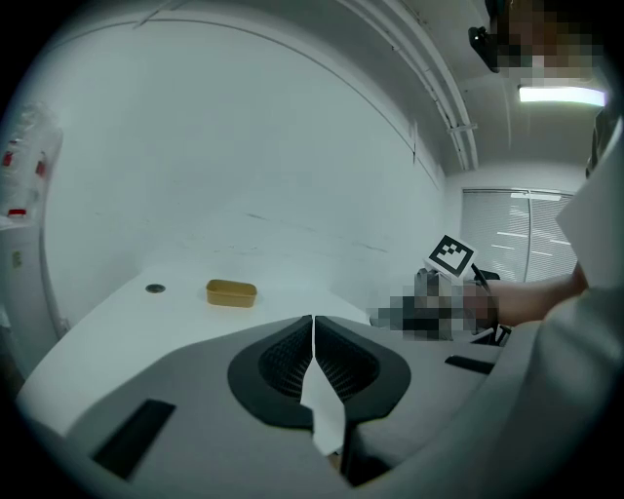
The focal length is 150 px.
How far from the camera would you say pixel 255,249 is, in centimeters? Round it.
approx. 75 cm
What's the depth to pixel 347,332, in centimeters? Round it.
approx. 8 cm
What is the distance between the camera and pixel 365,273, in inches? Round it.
approx. 49 in
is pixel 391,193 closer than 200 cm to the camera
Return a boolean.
true
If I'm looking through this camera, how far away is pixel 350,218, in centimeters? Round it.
approx. 108 cm
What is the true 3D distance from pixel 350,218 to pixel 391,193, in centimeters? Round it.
approx. 67 cm
